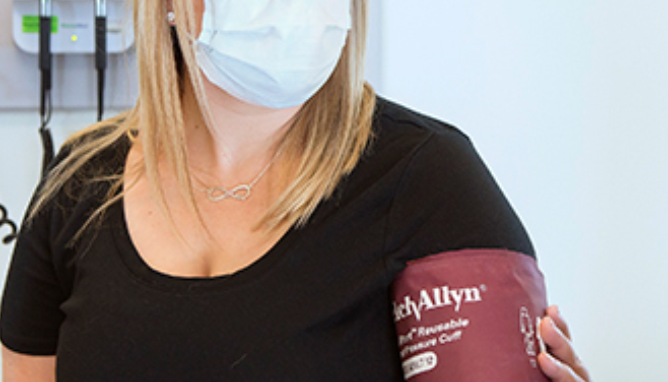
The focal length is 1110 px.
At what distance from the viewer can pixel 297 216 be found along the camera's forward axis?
1.20 m

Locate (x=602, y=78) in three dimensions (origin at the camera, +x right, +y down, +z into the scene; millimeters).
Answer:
(479, -203, 1941)

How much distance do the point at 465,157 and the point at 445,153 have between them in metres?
0.02

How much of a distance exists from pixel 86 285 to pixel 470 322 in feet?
1.47

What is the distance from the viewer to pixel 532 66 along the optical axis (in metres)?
1.94

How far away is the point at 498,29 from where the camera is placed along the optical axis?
6.33ft

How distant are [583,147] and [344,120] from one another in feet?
2.62

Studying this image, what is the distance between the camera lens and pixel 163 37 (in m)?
1.34

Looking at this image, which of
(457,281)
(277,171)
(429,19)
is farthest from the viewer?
(429,19)

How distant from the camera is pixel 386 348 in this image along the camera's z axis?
1169mm

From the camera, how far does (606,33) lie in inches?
76.0

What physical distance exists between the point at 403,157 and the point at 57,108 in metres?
0.90

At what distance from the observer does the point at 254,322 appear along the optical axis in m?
1.16

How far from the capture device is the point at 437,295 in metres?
1.11

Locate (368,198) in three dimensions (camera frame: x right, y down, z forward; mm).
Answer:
(37, 8, 1184)

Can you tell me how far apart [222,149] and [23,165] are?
27.6 inches

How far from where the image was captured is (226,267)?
4.06 feet

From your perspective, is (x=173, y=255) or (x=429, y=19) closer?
(x=173, y=255)

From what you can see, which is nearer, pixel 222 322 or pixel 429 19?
pixel 222 322

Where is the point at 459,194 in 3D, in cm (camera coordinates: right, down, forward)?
(13, 0, 116)

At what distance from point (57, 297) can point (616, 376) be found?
1.09 m

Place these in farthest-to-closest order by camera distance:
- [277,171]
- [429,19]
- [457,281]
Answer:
[429,19] > [277,171] > [457,281]

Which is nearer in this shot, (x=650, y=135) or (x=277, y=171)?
(x=277, y=171)
